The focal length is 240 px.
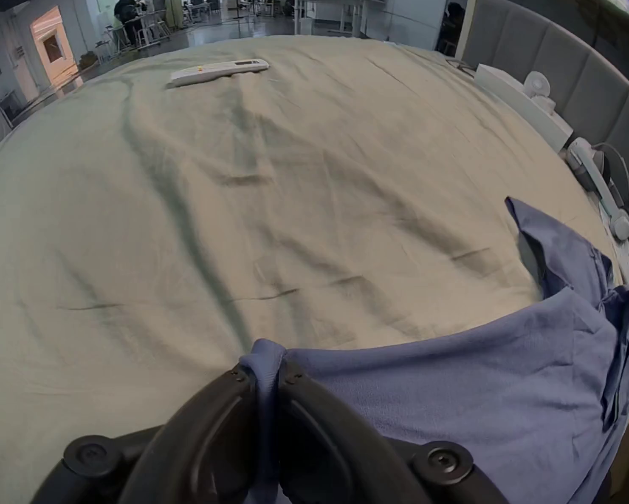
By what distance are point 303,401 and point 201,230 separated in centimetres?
10.8

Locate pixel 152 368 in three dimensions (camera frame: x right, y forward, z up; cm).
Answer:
(-7.5, 8.7, -5.6)

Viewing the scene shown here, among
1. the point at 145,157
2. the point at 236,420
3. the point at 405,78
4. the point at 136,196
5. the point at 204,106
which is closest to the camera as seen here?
the point at 236,420

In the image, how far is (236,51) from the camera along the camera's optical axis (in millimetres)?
368

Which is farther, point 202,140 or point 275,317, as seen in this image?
point 202,140

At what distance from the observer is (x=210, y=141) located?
178 mm

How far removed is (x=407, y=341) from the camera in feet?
0.368

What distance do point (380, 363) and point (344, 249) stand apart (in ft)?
0.210

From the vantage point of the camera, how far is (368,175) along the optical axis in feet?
0.565

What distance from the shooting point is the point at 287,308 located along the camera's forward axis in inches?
4.46

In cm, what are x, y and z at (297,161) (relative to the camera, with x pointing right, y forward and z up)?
(-1.1, 17.1, 6.7)

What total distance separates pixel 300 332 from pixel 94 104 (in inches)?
19.96

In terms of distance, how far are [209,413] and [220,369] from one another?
0.035 m

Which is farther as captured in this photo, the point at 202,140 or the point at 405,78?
the point at 405,78

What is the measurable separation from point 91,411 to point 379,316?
0.523 feet

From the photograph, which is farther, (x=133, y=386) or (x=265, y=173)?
(x=265, y=173)

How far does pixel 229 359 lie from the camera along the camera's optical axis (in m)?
0.097

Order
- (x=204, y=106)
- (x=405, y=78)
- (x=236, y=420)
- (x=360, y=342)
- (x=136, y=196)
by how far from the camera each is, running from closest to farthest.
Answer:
(x=236, y=420) → (x=360, y=342) → (x=136, y=196) → (x=204, y=106) → (x=405, y=78)

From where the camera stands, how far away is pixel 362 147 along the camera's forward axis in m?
0.191

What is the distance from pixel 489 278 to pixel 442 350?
66 mm

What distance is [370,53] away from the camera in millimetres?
422

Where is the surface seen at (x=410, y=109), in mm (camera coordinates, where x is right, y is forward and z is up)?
(124, 255, 174)

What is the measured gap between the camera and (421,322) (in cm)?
11.8
